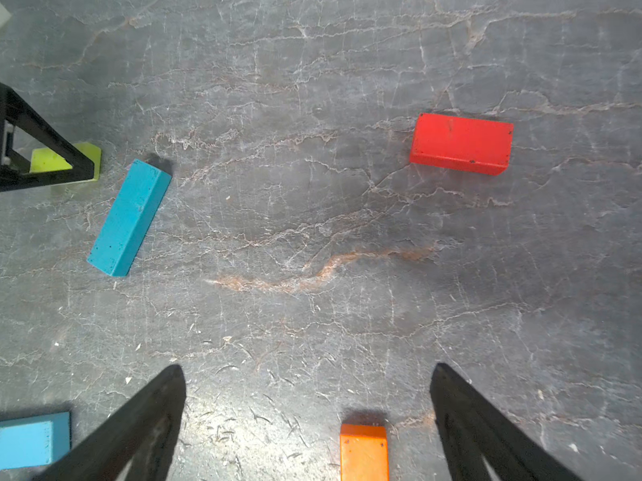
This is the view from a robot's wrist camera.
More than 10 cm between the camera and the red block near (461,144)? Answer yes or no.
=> Yes
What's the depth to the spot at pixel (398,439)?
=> Roughly 18.3 cm
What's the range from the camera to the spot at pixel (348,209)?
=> Roughly 20.6 cm
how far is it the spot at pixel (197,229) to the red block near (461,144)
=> Roughly 20.8 cm
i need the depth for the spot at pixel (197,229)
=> Roughly 22.0 cm
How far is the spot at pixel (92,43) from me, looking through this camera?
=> Roughly 26.2 cm
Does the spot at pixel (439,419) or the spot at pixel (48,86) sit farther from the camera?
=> The spot at pixel (48,86)
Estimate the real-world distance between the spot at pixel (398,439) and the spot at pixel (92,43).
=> Roughly 43.1 cm
